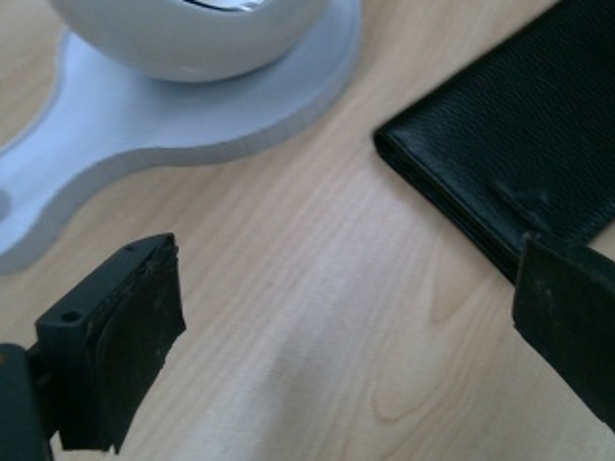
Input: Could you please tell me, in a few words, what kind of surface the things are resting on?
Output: A light wood-grain surface
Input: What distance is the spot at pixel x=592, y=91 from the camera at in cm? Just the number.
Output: 18.7
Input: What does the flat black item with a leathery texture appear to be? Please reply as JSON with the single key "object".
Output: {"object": "wallet"}
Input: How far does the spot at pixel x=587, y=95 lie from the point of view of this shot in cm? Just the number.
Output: 18.6
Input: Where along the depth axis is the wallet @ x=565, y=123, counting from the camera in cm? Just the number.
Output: 18.2
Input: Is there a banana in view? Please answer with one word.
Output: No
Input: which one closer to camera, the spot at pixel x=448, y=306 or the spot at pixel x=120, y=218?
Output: spot at pixel x=448, y=306
